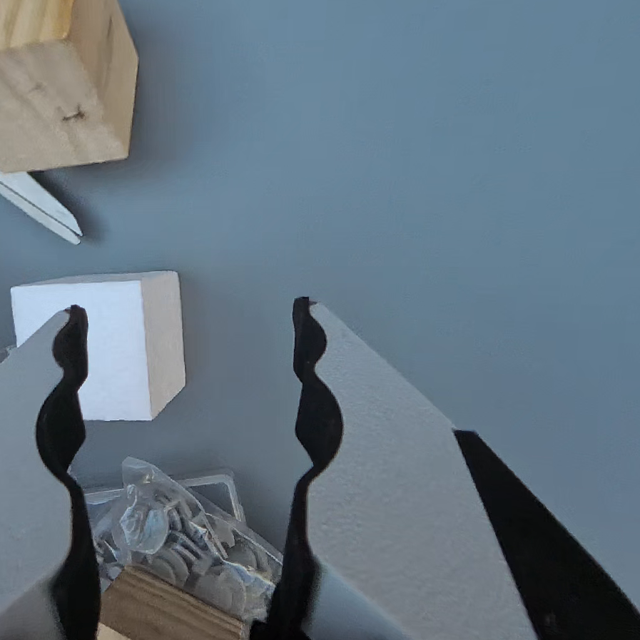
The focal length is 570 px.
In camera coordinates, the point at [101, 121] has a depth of 17 cm.
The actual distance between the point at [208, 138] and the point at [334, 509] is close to 18 cm.
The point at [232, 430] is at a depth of 24 cm.
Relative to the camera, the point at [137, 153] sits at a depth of 22 cm.
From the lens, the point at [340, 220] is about 23 cm away.
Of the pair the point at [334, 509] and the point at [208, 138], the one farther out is the point at [208, 138].
